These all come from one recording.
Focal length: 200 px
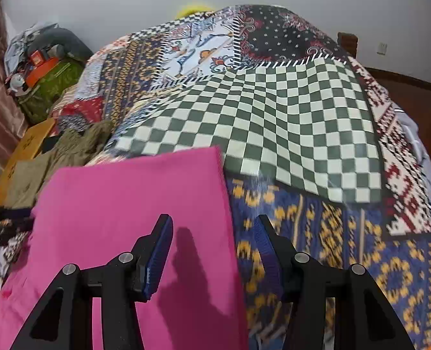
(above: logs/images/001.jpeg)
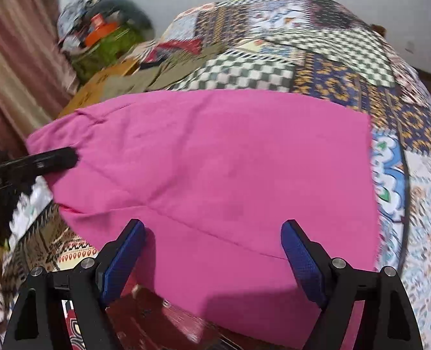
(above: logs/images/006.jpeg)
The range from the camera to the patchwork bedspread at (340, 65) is 25 centimetres.
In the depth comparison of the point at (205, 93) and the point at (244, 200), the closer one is the point at (244, 200).
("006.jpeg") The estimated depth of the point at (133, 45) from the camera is 131 centimetres.
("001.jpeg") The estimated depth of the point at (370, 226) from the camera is 14 centimetres.
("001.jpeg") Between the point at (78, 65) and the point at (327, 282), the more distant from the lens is the point at (78, 65).
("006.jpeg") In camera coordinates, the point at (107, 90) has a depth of 45 centimetres.
